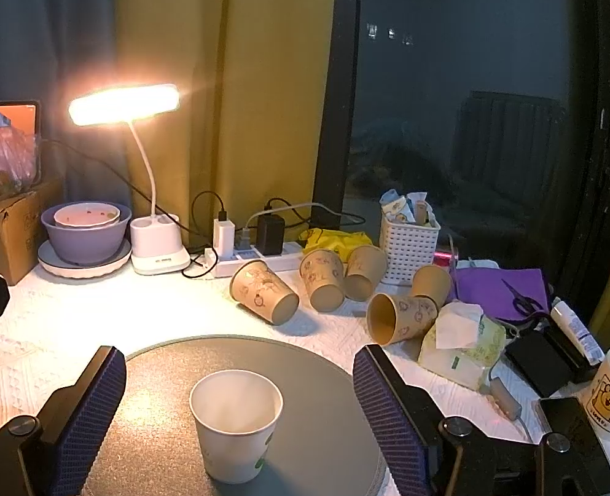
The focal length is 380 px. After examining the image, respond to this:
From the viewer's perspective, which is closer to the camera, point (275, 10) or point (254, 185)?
point (275, 10)

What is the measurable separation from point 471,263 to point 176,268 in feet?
1.987

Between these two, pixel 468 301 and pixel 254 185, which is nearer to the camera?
pixel 468 301

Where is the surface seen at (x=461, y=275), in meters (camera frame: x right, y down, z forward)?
(0.282, 0.048, 0.637)

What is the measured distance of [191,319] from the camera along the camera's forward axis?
50.6cm

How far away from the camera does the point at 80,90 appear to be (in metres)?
0.545

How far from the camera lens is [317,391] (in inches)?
15.74

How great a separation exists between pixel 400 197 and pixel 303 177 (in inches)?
7.12

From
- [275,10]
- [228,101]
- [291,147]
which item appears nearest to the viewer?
[275,10]

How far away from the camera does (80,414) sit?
0.072 m

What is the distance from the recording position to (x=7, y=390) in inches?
11.51

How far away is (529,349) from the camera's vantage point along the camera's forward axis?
45.8 centimetres

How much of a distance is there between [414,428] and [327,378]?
1.181 feet

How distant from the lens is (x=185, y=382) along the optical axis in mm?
383

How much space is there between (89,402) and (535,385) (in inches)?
20.19

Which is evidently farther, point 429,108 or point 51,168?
point 429,108

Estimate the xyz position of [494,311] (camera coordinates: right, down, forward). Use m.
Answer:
(0.312, 0.100, 0.554)

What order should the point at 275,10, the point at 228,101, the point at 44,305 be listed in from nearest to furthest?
the point at 44,305, the point at 275,10, the point at 228,101

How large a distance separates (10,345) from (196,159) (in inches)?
17.10

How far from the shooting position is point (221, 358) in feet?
1.420

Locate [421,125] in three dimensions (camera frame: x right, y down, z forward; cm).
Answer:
(25.9, -26.1, 76.6)

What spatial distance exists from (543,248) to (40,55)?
56.25 inches

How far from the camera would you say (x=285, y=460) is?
0.307 meters
